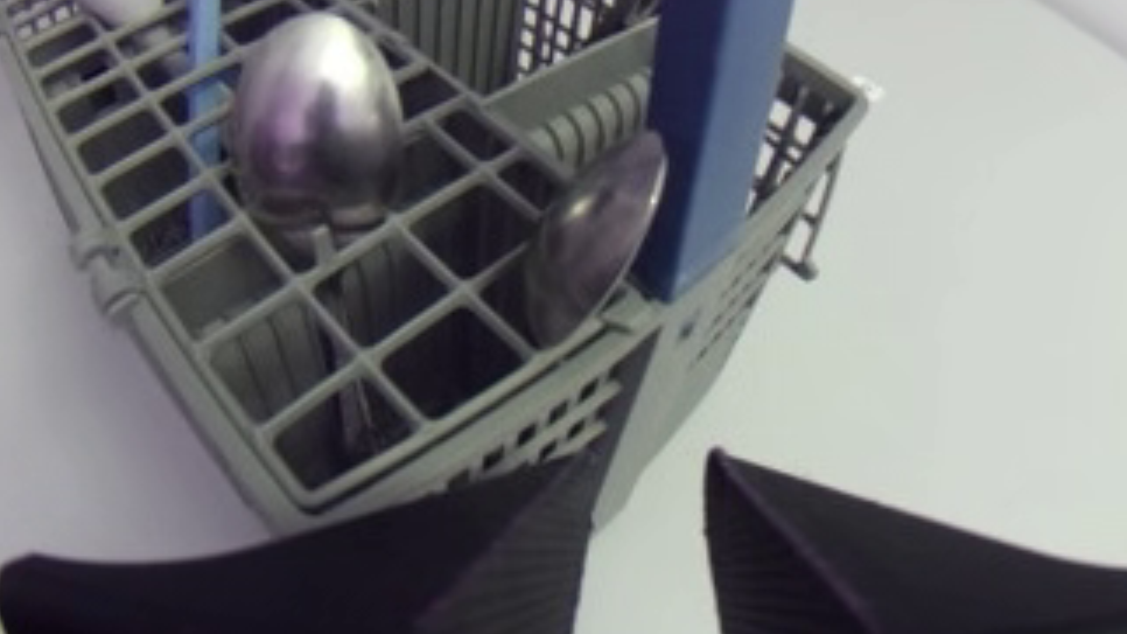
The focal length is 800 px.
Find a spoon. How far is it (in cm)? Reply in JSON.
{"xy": [593, 229], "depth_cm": 10.0}
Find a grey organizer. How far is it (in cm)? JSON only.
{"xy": [358, 373], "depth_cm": 10.3}
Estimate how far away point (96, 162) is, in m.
0.126
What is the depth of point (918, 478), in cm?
25.2
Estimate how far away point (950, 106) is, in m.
0.410
